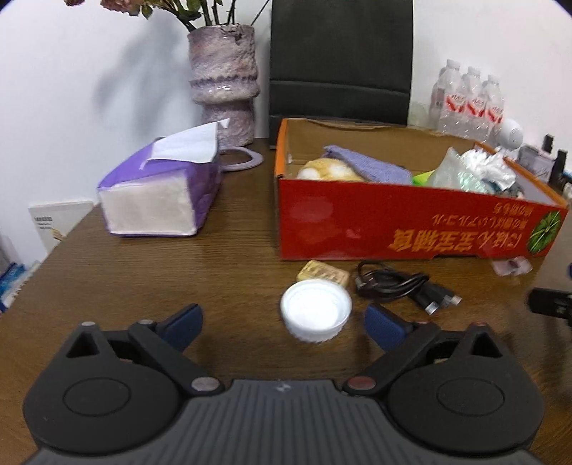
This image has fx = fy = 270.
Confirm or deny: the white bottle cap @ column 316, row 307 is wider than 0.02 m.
Yes
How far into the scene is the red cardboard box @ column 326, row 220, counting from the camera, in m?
Its depth is about 0.189 m.
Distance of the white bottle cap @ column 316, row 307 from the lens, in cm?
It's 15.6 cm away.
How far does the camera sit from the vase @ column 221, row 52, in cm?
The depth is 36.4 cm.
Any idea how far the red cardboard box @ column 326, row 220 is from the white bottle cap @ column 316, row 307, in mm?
Looks like 64 mm.
